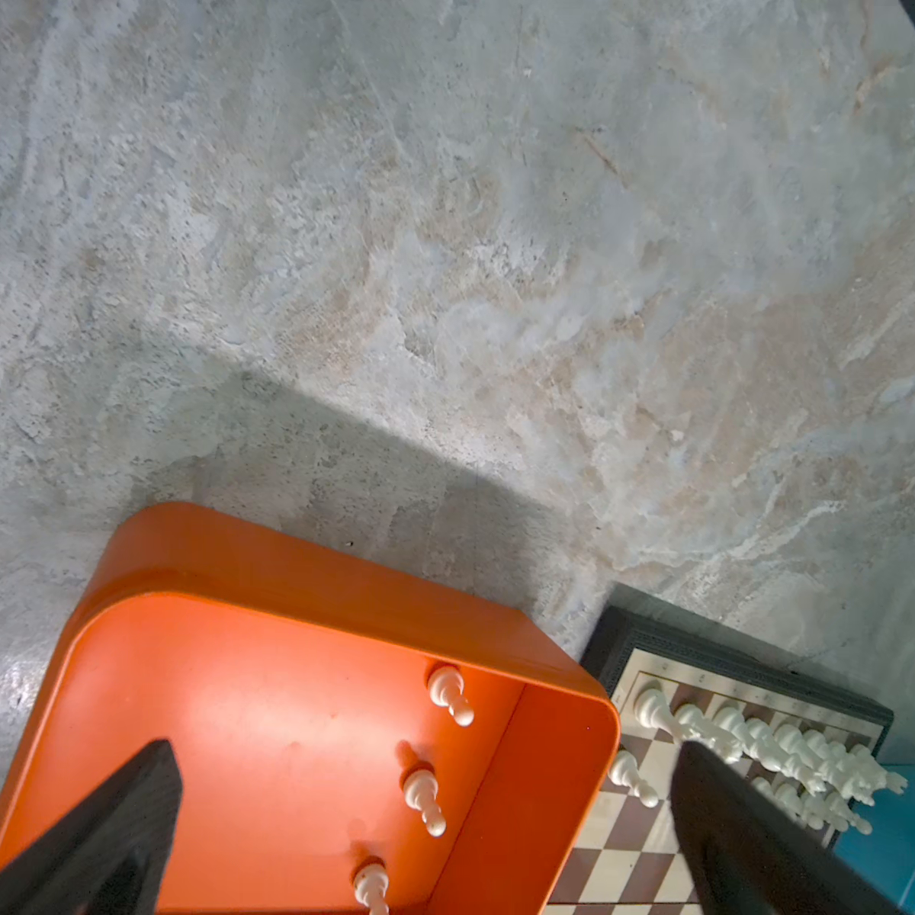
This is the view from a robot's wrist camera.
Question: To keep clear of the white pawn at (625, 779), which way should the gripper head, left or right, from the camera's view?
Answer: left

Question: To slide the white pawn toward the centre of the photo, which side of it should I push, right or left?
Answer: right

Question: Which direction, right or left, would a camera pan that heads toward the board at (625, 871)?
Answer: right

